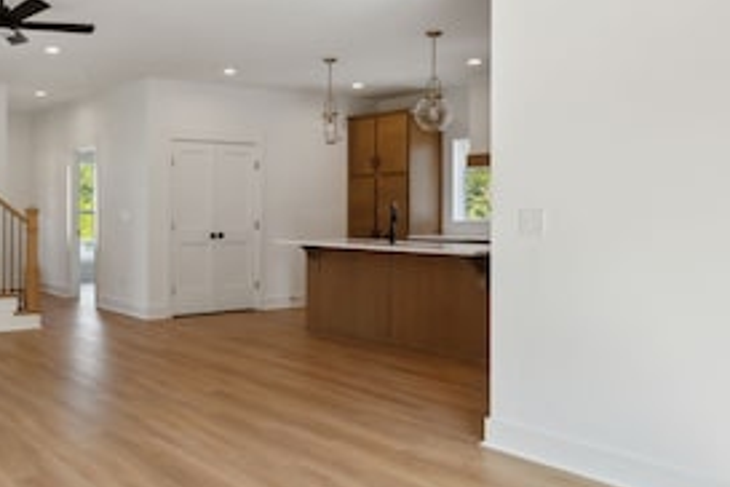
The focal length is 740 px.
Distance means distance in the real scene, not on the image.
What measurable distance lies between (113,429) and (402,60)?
5154 millimetres

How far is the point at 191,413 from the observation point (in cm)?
442

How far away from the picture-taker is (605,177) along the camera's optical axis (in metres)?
3.71

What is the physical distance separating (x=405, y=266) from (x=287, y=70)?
2670mm

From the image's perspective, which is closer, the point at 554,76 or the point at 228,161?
the point at 554,76

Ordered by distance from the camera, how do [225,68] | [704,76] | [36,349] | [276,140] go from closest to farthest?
[704,76]
[36,349]
[225,68]
[276,140]

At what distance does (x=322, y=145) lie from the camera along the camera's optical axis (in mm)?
9888

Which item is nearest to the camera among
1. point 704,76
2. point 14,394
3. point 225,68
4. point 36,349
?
point 704,76

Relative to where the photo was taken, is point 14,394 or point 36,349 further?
point 36,349

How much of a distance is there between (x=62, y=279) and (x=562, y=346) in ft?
28.0

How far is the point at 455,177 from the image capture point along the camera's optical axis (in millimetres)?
9589

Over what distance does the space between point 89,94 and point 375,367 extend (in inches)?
220

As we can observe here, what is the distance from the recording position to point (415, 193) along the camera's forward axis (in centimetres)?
955

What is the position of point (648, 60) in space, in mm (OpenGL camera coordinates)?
(1157, 792, -3569)

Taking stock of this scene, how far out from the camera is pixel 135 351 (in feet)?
20.6

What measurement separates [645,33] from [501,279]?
4.30 ft

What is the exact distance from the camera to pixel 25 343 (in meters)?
6.37

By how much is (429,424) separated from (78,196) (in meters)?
7.37

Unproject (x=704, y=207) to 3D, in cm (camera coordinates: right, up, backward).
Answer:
(132, 15, -345)

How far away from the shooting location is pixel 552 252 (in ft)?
12.8

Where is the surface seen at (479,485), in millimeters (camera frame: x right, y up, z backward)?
(467, -1076, -3572)

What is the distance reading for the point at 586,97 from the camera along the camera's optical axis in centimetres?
375

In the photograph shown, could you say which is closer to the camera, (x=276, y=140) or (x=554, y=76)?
(x=554, y=76)
